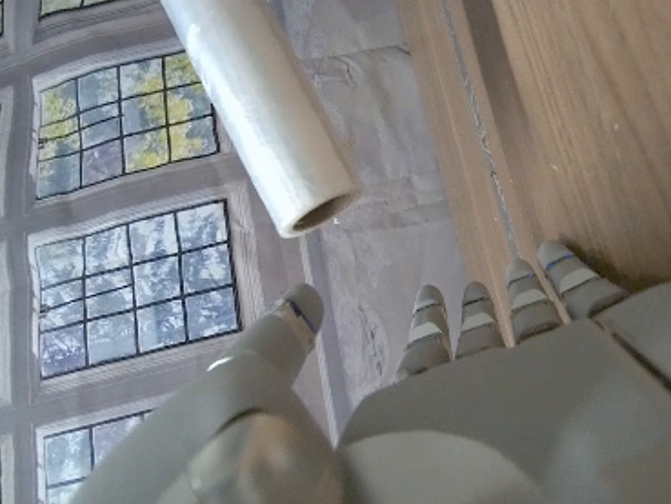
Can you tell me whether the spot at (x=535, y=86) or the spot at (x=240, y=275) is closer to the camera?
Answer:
spot at (x=535, y=86)
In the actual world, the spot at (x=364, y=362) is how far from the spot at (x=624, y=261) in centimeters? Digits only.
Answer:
41.2
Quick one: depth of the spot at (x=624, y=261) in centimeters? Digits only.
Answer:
12.7
